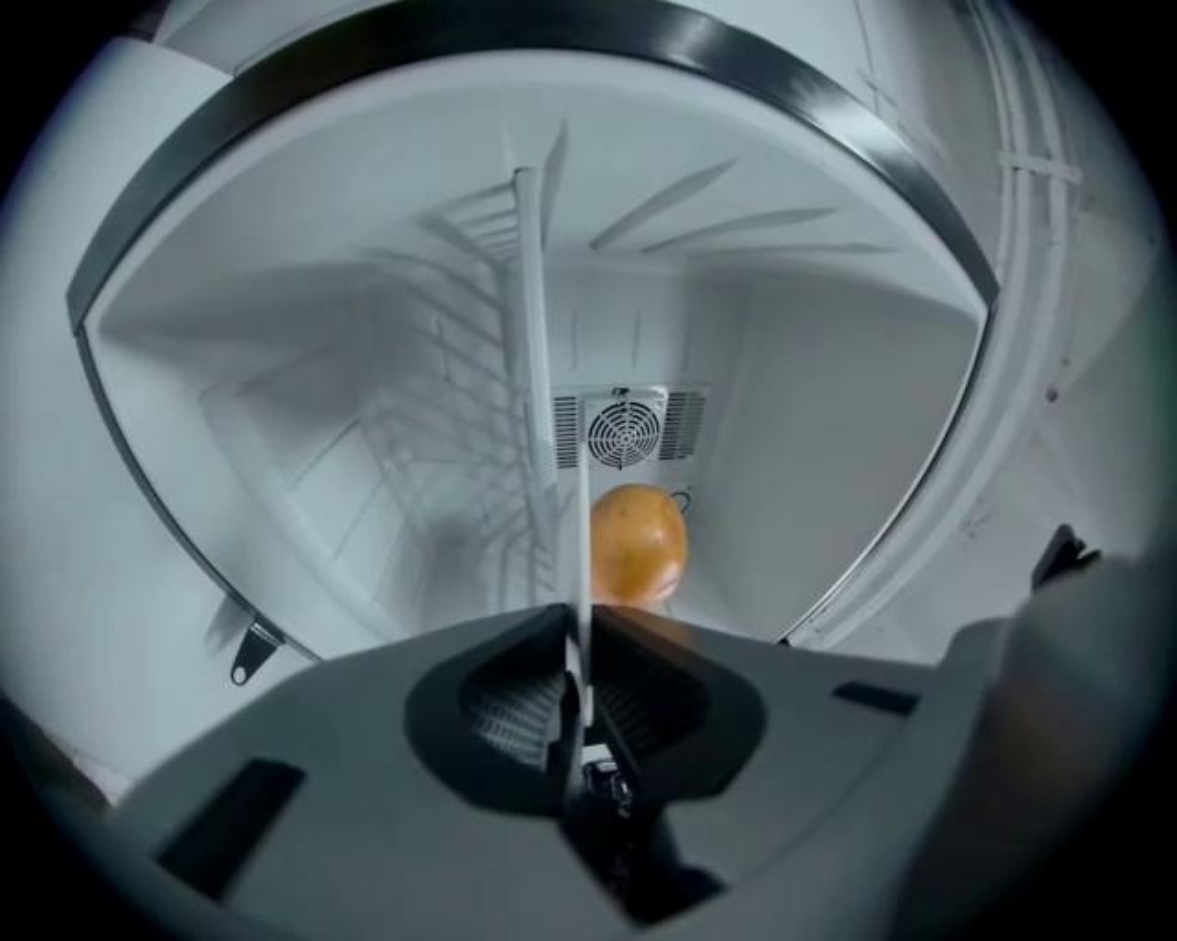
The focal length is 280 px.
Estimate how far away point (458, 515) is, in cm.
33.7
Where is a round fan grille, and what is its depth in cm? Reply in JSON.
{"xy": [622, 436], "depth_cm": 30.3}
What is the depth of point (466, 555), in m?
0.361
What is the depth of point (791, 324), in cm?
20.0
